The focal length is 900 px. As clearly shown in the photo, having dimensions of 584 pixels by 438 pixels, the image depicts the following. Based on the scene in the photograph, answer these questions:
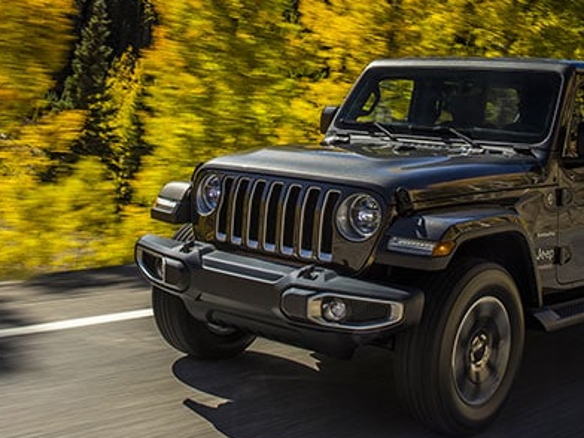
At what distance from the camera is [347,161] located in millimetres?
4494

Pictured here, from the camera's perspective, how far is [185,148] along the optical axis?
1598 cm

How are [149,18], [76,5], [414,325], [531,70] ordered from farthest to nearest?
[149,18] → [76,5] → [531,70] → [414,325]

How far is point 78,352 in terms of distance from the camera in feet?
17.1

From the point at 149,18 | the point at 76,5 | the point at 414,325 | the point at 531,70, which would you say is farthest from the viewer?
the point at 149,18

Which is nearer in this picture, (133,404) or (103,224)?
(133,404)

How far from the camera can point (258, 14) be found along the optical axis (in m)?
16.5

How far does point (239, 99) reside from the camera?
1630 cm

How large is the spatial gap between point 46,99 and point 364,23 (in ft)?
25.5

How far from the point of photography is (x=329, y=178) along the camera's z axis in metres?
4.24

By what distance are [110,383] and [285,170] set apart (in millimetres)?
1453

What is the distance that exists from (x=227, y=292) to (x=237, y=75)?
12.3 meters

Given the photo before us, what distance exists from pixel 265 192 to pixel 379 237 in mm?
678

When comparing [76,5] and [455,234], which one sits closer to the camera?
[455,234]

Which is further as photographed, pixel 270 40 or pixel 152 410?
pixel 270 40

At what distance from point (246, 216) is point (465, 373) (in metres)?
1.32

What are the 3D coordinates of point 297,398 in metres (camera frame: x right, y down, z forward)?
(0.03, 0.94, 4.76)

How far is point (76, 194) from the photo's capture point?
12951 millimetres

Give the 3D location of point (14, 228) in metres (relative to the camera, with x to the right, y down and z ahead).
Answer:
(-3.67, 0.12, 12.19)

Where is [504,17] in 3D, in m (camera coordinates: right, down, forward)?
(4.10, -3.90, 16.87)

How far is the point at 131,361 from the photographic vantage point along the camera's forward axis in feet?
16.9

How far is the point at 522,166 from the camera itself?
4.78 m

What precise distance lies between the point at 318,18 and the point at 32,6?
290 inches
